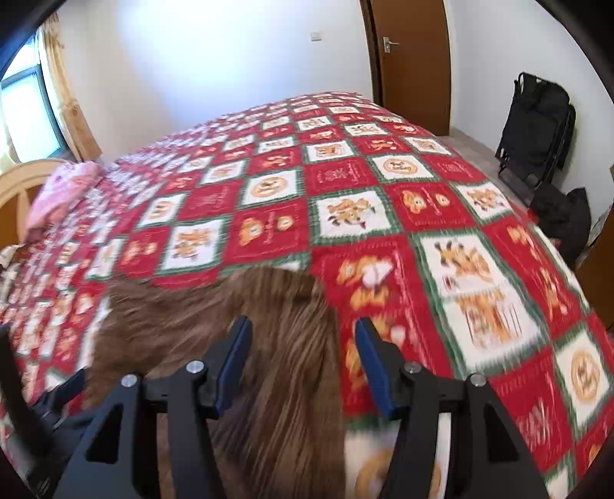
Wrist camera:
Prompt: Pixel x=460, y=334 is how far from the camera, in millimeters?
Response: 136 millimeters

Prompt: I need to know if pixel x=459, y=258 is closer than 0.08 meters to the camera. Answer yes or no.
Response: no

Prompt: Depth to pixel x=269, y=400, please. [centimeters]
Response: 12.1 centimeters

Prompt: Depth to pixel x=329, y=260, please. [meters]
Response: 0.211 meters

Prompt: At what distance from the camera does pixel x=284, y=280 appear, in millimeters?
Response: 168 millimeters

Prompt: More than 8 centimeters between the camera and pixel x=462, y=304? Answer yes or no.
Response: yes

